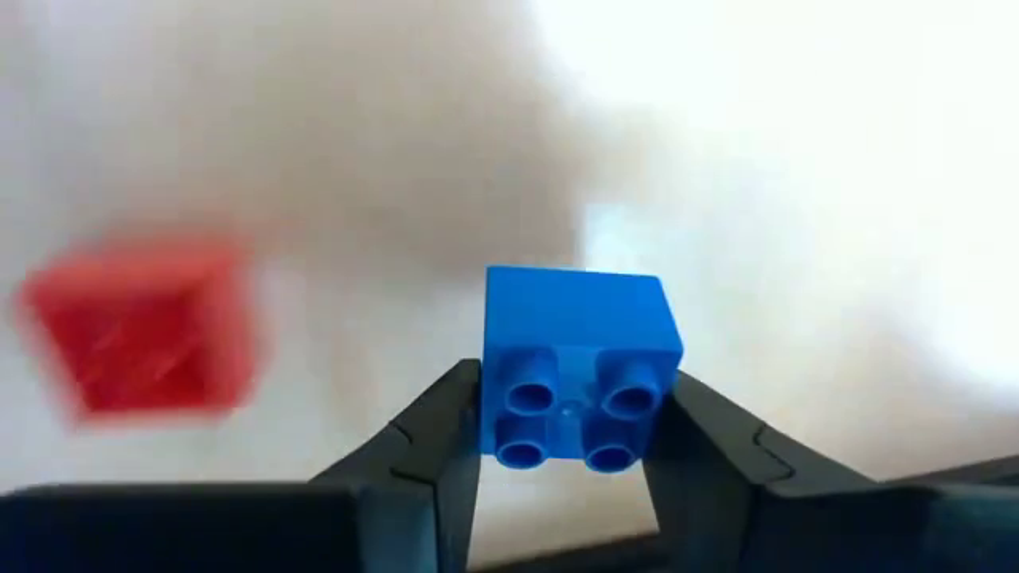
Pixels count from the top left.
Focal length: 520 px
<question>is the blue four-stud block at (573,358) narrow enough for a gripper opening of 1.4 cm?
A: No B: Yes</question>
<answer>A</answer>
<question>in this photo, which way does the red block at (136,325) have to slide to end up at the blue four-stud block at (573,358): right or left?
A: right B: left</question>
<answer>A</answer>
